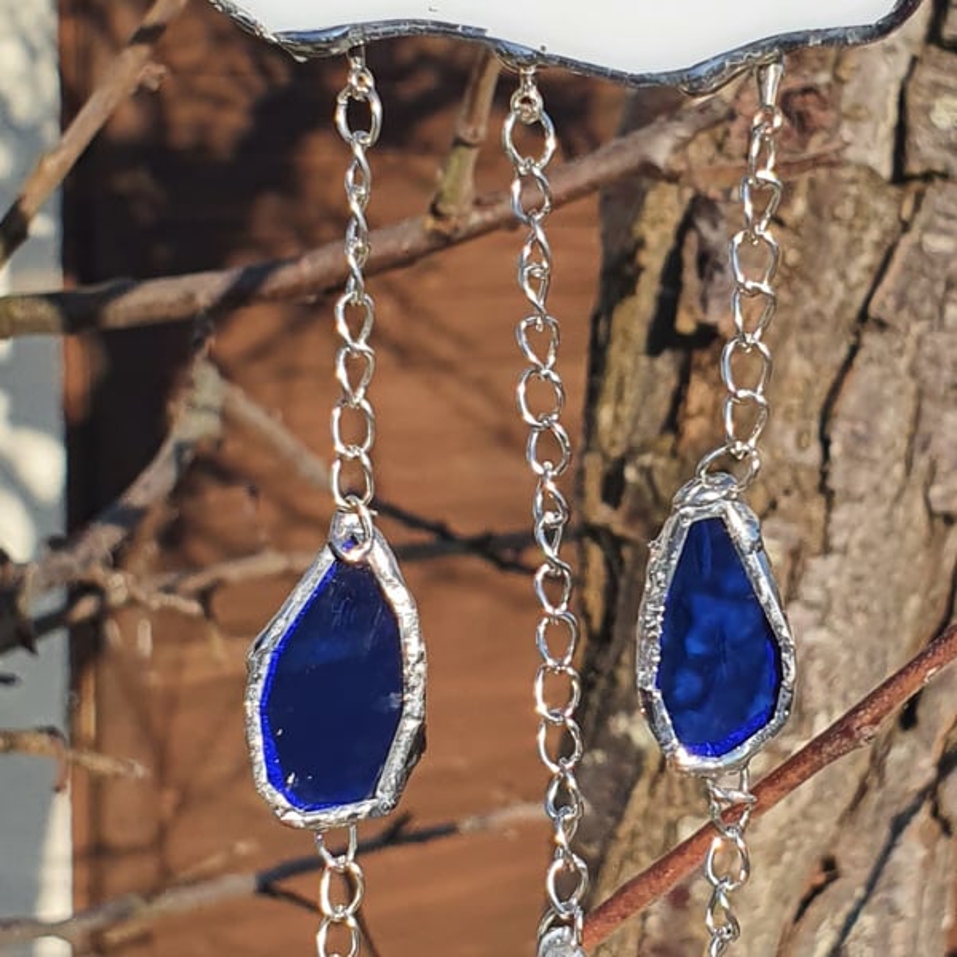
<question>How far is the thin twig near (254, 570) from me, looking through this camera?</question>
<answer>32.5cm</answer>
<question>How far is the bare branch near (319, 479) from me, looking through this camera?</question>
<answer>31.7cm</answer>
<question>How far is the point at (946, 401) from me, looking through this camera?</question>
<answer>24.9cm</answer>
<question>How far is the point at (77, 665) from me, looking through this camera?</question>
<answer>43.3cm</answer>
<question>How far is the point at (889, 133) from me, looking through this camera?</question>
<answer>24.5cm</answer>
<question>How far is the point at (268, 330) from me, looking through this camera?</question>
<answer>44.5cm</answer>
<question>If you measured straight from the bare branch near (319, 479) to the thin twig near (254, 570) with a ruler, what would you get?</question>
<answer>2.0cm</answer>
